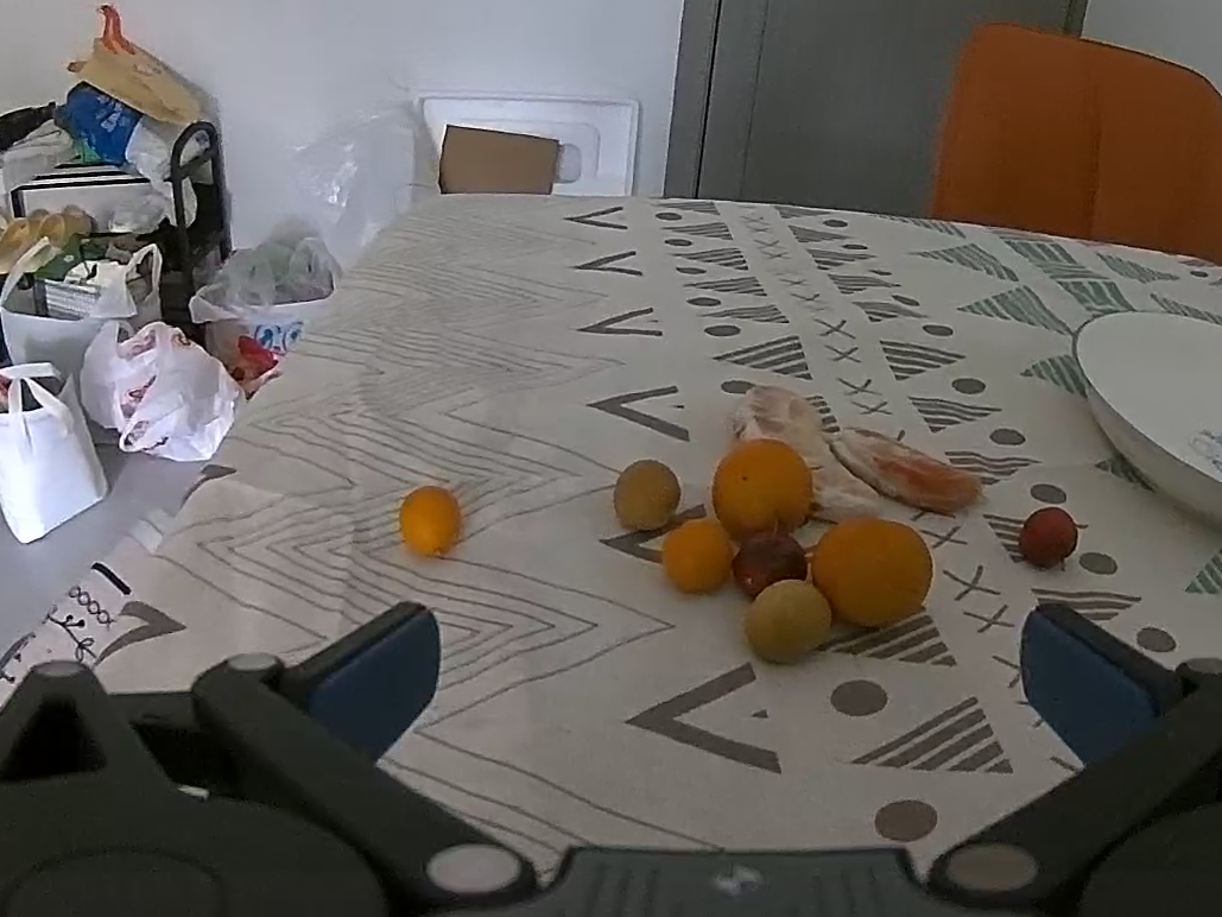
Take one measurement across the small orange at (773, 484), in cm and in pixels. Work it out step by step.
Real size: about 3.7 cm
Endpoints: (711, 494), (810, 479)
Size in the image = sqrt((810 - 711)^2 + (494 - 479)^2) = 100 px
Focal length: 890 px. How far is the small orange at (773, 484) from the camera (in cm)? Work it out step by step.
Distance from the camera = focal length * real size / size in the image = 890 * 3.7 / 100 = 32.9 cm
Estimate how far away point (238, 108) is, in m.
1.622
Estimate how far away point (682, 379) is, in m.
0.426
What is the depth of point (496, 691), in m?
0.252
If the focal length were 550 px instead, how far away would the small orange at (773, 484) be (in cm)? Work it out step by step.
Distance from the camera = focal length * real size / size in the image = 550 * 3.7 / 100 = 20.4 cm
